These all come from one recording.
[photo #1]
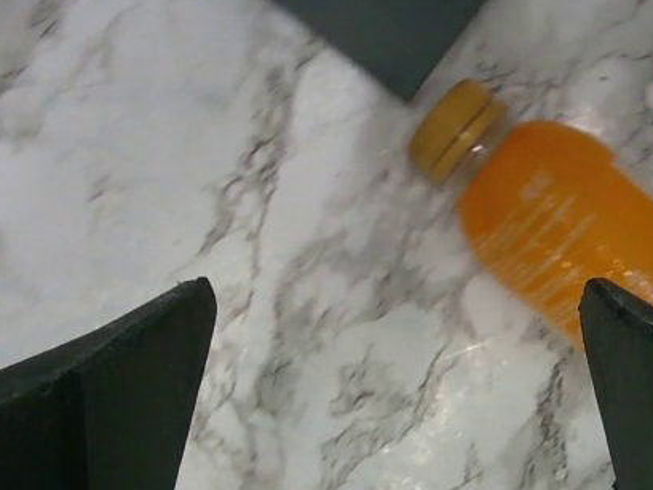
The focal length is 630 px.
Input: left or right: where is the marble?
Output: Left
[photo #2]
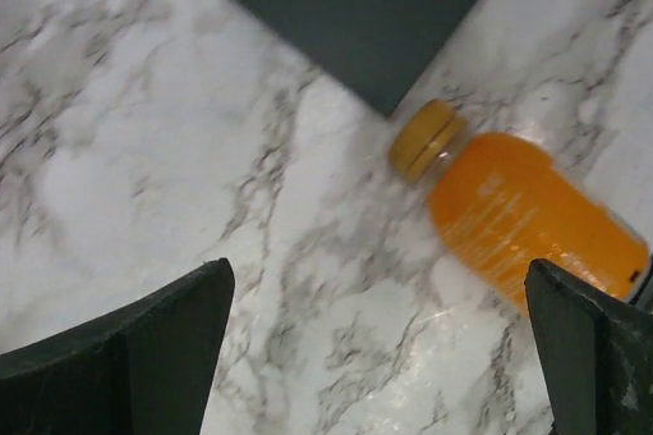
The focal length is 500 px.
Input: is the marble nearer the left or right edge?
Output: Left
